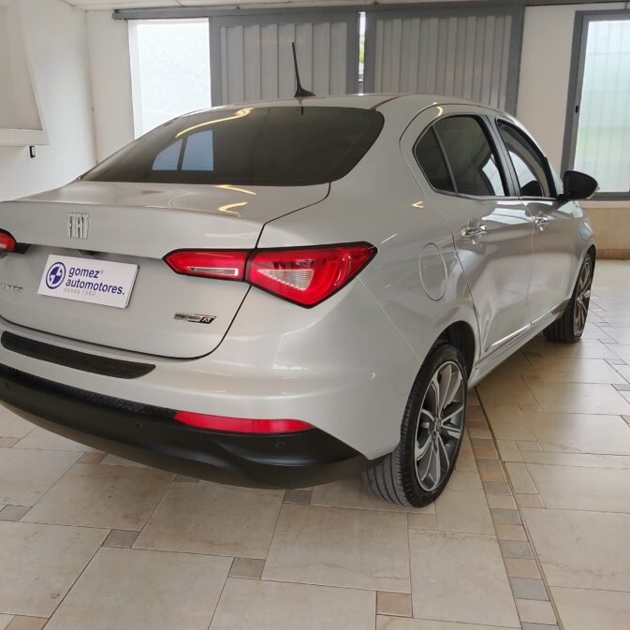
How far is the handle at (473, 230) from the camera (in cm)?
235.7
